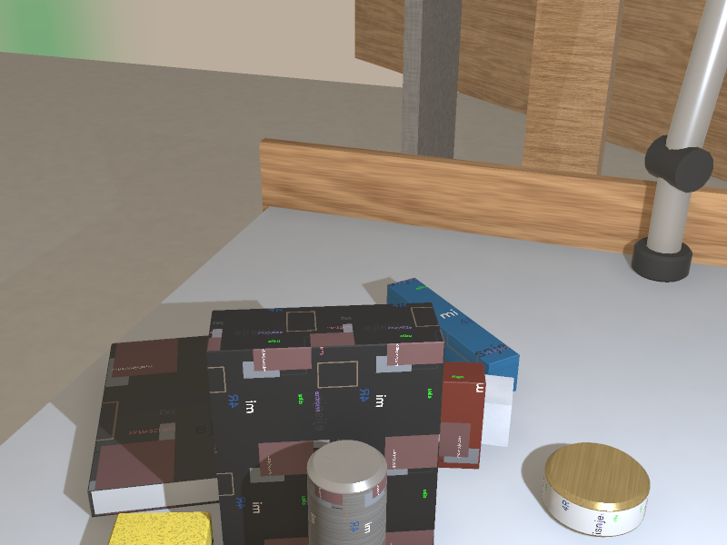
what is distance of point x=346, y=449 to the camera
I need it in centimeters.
58.1
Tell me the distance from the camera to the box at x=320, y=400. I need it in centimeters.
61.1
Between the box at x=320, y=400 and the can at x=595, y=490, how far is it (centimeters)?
24.7
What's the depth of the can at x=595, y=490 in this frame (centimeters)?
69.3
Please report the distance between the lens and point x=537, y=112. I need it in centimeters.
267.0
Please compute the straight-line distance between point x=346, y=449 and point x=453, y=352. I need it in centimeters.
33.3
